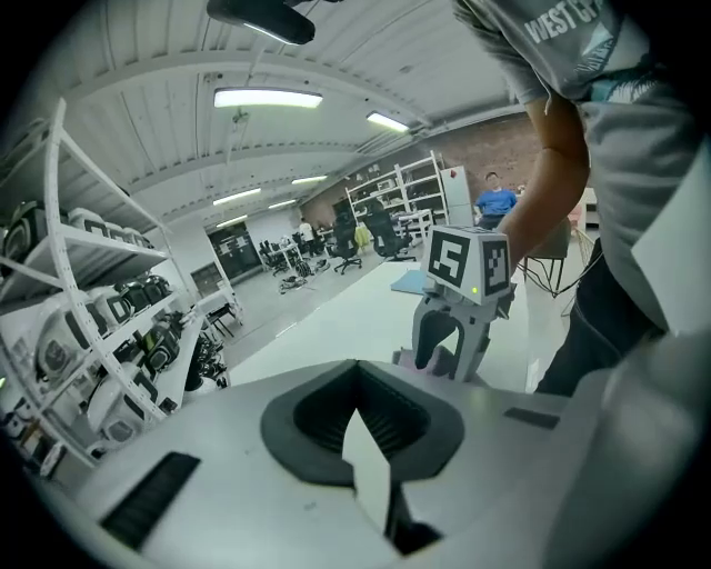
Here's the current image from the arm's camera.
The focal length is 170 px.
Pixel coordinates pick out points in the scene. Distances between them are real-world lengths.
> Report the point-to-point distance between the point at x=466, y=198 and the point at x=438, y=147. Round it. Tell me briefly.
Roughly 1.5 m.
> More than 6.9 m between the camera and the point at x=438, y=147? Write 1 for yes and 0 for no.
0
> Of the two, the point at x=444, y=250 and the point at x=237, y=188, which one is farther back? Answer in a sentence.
The point at x=237, y=188 is further away.
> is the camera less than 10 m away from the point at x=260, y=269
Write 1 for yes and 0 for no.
1
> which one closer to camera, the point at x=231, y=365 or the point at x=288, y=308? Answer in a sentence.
It's the point at x=231, y=365.
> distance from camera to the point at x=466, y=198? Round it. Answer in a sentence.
Its depth is about 3.1 m.
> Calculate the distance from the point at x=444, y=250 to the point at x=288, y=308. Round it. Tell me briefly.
Looks like 2.8 m.
